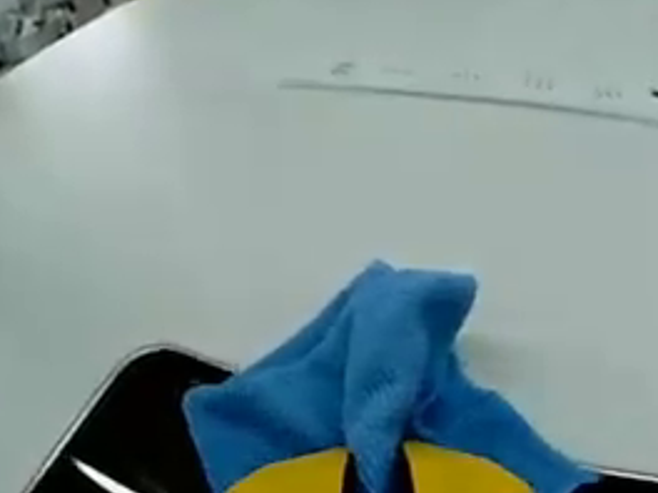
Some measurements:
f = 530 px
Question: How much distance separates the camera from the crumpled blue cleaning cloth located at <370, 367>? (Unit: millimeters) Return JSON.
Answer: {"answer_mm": 126}

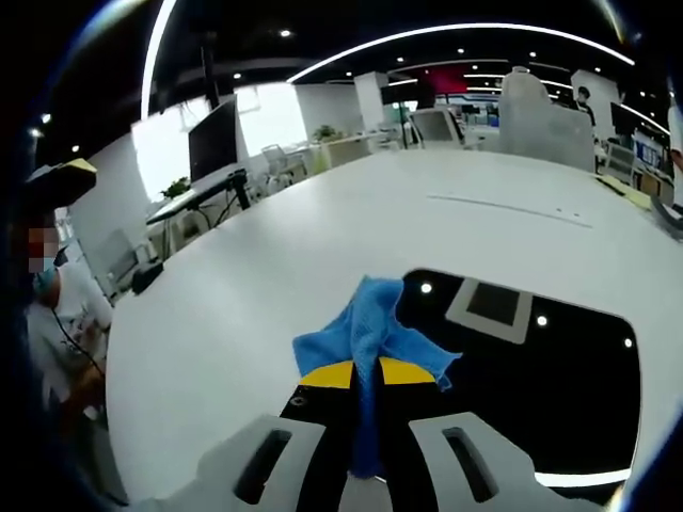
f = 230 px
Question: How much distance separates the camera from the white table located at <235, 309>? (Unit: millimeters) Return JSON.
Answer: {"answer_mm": 207}

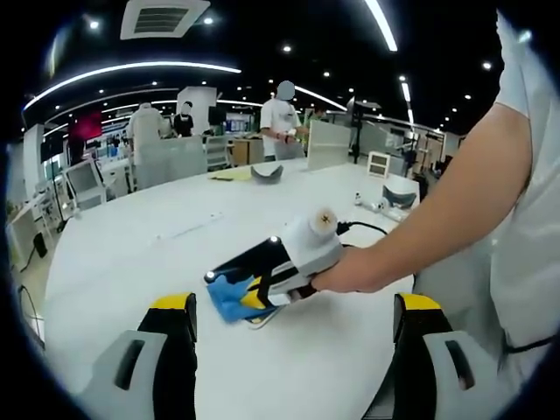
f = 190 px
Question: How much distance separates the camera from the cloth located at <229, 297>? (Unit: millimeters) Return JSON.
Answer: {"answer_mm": 276}

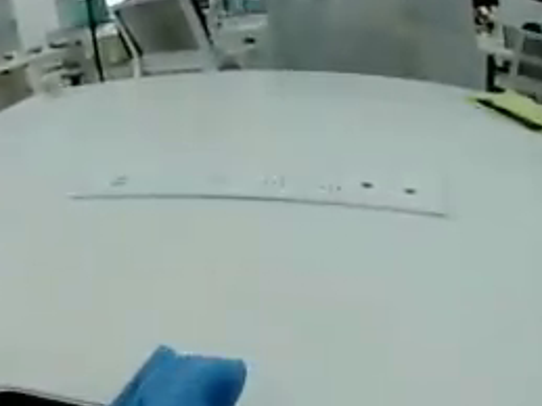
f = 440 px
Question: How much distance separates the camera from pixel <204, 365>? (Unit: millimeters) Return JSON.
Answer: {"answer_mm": 130}

